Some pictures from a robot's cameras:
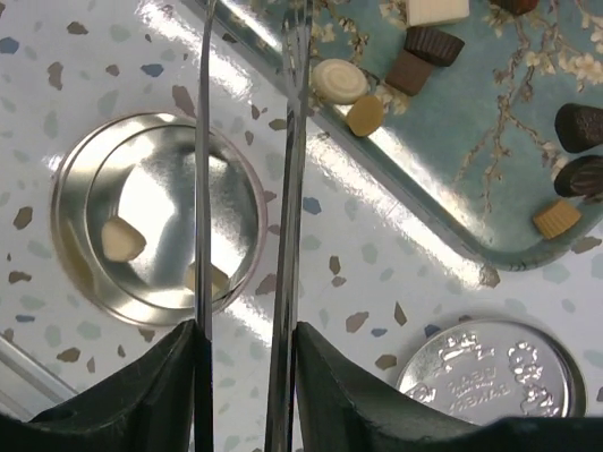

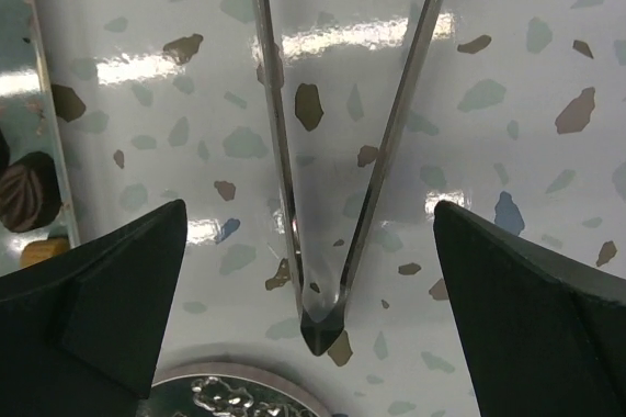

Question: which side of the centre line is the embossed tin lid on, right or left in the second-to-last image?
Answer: right

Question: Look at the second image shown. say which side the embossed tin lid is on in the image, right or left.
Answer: left

